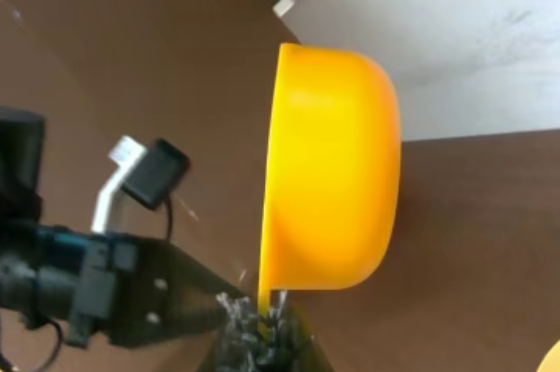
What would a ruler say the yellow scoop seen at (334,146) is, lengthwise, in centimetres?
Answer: About 5.4 centimetres.
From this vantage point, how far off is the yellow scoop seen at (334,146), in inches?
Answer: About 4.1 inches.
